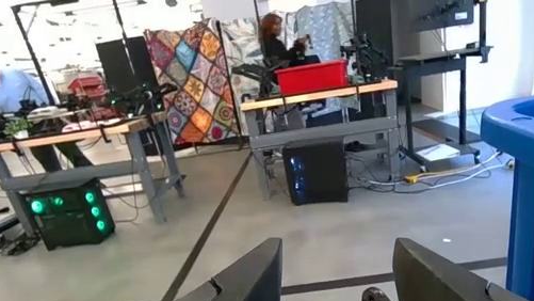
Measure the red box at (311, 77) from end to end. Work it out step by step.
Real size ~ 52.7 cm
Edge pixels: (278, 83), (345, 72)
Apparent size = sqrt((345 - 278)**2 + (83 - 72)**2) = 68 px
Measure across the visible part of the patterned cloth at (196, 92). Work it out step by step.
Real size ~ 150.6 cm
Edge pixels: (180, 31), (210, 141)
Apparent size = sqrt((210 - 180)**2 + (141 - 31)**2) = 114 px
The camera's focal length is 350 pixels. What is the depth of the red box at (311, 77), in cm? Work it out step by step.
Distance = focal length * real size / apparent size = 350 * 52.7 / 68 = 271.2 cm
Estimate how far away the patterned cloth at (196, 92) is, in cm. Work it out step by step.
Distance = focal length * real size / apparent size = 350 * 150.6 / 114 = 462.4 cm
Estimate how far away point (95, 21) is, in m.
3.632
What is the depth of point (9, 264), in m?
2.487
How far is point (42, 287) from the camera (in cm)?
211.3
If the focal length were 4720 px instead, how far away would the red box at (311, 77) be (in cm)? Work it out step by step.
Distance = focal length * real size / apparent size = 4720 * 52.7 / 68 = 3658.0 cm
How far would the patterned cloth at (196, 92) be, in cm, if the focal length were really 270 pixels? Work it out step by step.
Distance = focal length * real size / apparent size = 270 * 150.6 / 114 = 356.7 cm
